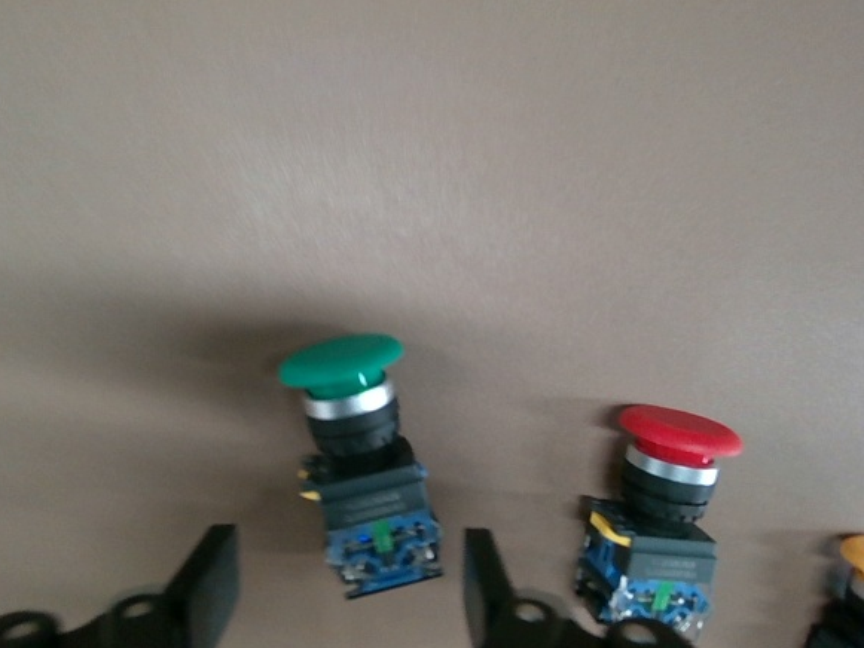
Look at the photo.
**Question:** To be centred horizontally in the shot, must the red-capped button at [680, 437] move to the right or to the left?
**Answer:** left

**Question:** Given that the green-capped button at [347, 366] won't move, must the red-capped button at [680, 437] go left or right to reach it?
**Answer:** left

